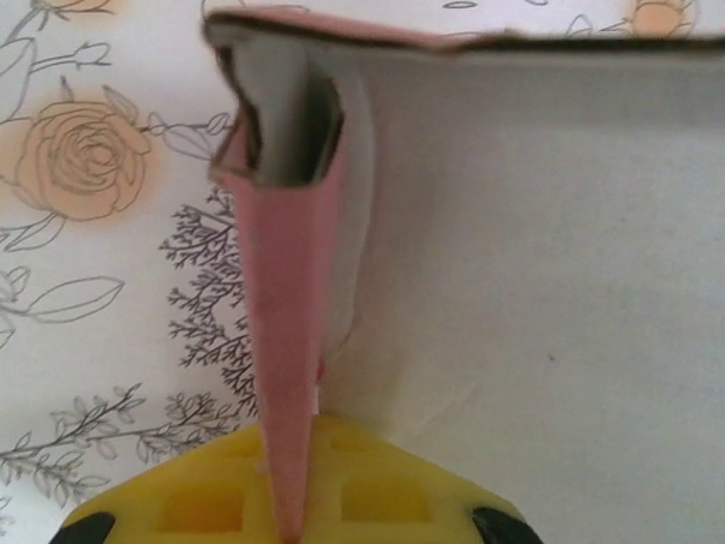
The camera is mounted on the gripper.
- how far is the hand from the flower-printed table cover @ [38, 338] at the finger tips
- About 6.3 cm
